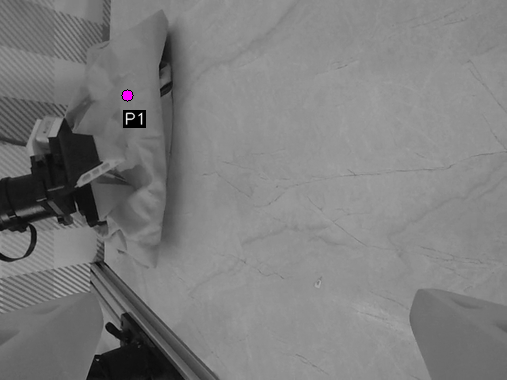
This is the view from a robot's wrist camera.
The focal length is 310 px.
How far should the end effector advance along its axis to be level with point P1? ~33 cm.
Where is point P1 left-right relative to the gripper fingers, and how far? Left by 16 cm.
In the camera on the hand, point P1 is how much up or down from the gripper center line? Up by 1 cm.
